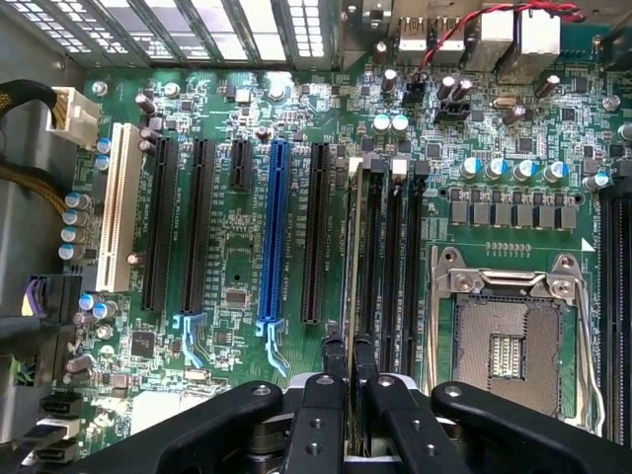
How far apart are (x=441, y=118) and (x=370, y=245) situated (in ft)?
0.25

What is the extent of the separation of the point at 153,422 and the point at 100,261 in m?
0.08

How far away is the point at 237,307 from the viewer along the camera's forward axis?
200 millimetres

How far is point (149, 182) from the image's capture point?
20.9 cm

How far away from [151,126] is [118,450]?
17.7cm

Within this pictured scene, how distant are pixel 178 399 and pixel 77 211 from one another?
0.365ft

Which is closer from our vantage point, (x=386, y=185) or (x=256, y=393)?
(x=256, y=393)

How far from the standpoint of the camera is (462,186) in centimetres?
19.7

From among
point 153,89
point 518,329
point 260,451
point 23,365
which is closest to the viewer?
point 260,451

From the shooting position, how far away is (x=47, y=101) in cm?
17.2

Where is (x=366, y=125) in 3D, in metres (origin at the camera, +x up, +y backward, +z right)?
(0.061, -0.204, 0.027)

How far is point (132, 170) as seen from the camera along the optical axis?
201 mm

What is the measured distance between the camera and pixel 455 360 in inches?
7.41

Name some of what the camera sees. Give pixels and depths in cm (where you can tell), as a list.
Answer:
- empty processor socket (508,342): 18.7 cm
- ram (352,246)

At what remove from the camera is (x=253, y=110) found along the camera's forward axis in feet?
0.69

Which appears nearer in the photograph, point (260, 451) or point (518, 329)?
point (260, 451)

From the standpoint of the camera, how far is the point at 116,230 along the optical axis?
0.634 ft

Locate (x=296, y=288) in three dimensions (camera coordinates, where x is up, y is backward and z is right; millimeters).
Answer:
(-24, -199, -10)
